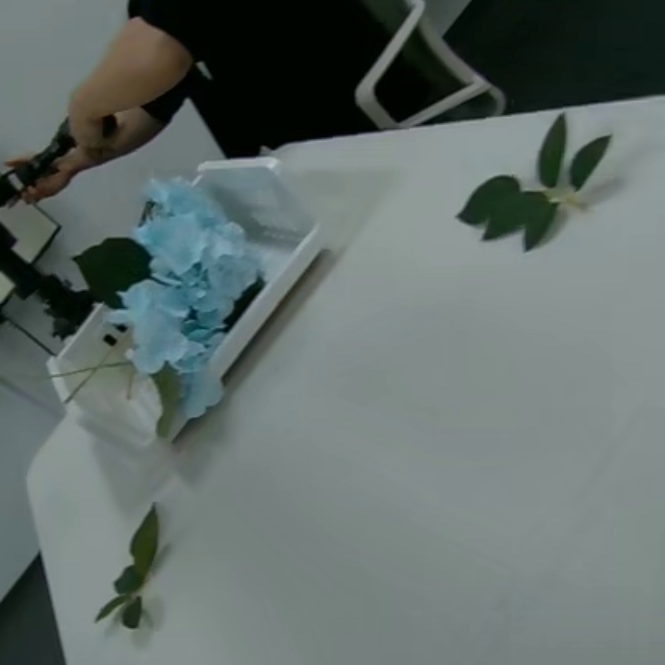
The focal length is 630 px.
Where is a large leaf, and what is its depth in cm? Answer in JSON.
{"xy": [106, 269], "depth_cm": 69.9}
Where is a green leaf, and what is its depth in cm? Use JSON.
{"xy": [592, 155], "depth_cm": 50.0}
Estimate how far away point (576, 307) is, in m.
0.439
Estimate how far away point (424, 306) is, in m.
0.562
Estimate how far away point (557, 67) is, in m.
2.116
